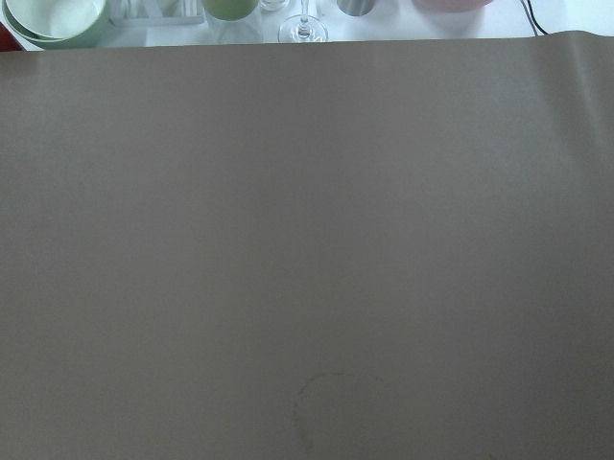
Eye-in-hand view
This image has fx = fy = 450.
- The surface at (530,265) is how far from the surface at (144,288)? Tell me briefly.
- Somewhere around 39.0cm.
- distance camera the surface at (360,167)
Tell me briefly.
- Roughly 48.0cm.
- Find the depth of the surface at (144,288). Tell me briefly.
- Close to 43.8cm.
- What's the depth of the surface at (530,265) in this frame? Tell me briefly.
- Close to 45.9cm.
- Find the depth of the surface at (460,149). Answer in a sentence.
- It's roughly 49.0cm from the lens.
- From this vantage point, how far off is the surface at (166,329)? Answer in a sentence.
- The depth is 42.9cm.
